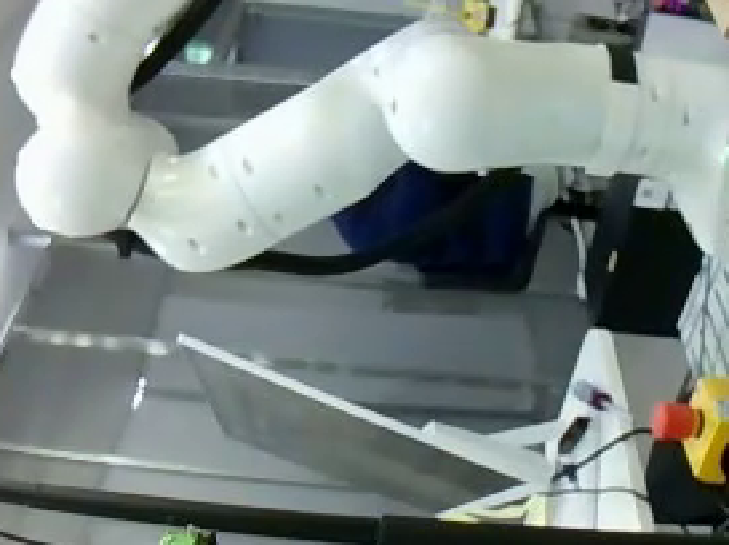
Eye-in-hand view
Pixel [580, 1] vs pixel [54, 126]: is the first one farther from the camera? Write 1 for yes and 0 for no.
1
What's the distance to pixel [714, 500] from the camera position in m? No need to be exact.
Approximately 0.9m
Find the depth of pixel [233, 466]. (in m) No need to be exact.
Approximately 3.5m
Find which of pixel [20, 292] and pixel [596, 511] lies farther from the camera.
Pixel [20, 292]
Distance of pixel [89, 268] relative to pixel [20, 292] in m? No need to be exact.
Approximately 0.4m
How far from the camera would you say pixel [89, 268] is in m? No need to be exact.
Approximately 4.1m
